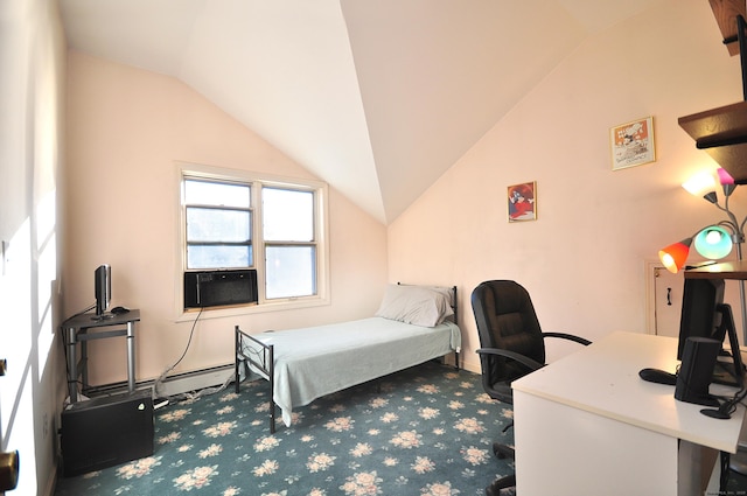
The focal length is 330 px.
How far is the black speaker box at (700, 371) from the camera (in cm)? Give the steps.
Edge pixels: (697, 336), (697, 404)
True size ≈ 23.6 cm
Size in pixels = 404 − 336 = 68 px
Depth = focal length × true size / size in pixels = 330 × 23.6 / 68 = 114.5 cm
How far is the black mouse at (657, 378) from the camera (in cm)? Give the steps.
Edge pixels: (638, 373), (676, 379)
True size ≈ 15.9 cm
Size in pixels = √((676 − 638)² + (379 − 373)²) = 38 px
Depth = focal length × true size / size in pixels = 330 × 15.9 / 38 = 138.1 cm
